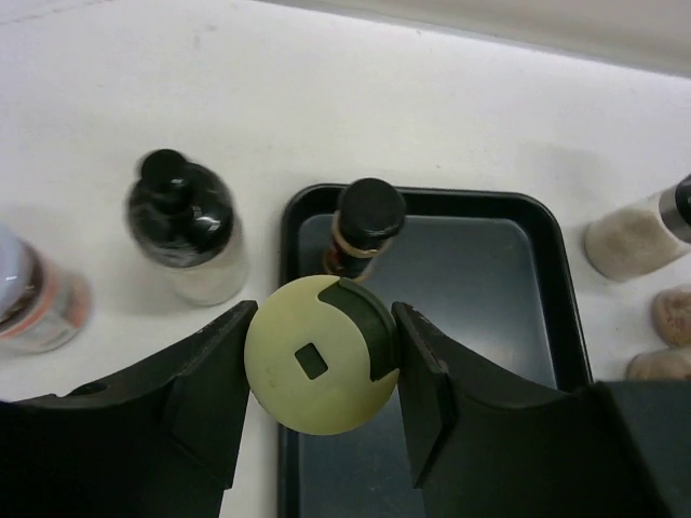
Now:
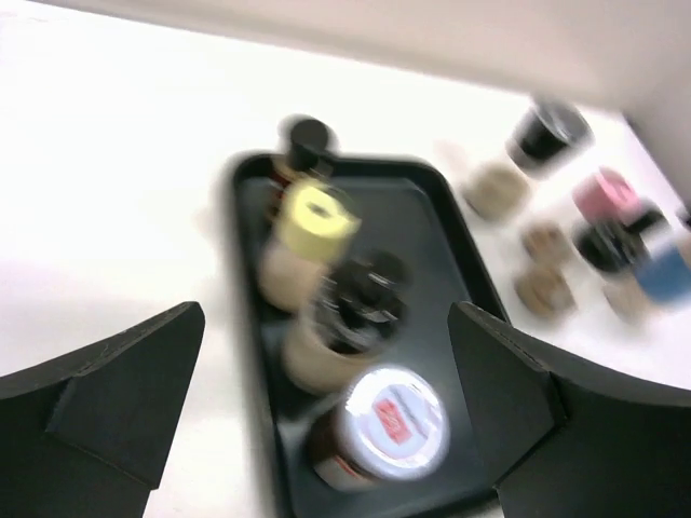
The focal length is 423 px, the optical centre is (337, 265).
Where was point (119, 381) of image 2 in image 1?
on the gripper
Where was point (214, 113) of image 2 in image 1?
[281, 121]
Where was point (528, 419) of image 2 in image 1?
on the gripper
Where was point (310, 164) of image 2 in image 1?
[367, 243]
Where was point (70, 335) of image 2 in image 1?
hidden
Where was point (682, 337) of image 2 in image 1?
out of view
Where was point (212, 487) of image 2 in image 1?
out of view
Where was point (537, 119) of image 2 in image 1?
out of view
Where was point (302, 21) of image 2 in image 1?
out of view
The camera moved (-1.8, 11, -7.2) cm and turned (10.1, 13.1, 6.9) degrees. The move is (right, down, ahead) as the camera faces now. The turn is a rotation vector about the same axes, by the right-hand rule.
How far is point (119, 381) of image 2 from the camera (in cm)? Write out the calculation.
Same point in image 1: it moves with the camera, so can't triangulate
Depth by eye ≈ 9.7 cm
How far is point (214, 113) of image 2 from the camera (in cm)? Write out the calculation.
Same point in image 1: (281, 121)
Lens distortion: small
With the camera's turn undone = (281, 121) rotated by (-10.1, -13.1, -6.9) degrees = (169, 208)
Parallax in y = 208 − 113 = 95 px
Pixels from centre = 208 − 265 = -57 px
Depth = (focal length × move down − pixels from centre × move ahead) ÷ parallax = (423 × 11 − (-57) × (-7.2)) ÷ 95 = (4653 − 410.4) ÷ 95 = 4242.6 ÷ 95 = 44.7 cm
